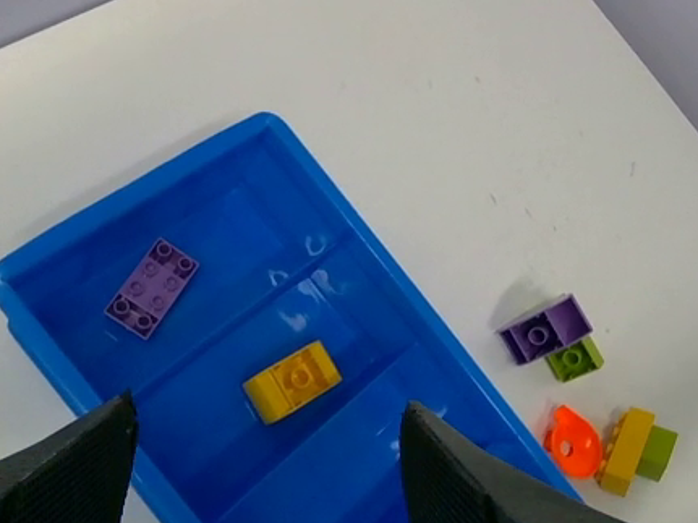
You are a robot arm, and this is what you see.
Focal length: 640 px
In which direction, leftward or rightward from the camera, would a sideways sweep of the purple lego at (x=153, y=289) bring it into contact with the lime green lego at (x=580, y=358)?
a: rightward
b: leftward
a
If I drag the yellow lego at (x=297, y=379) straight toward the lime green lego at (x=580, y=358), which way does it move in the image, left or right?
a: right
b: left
a
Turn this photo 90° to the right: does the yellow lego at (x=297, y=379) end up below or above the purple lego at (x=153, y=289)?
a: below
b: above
a
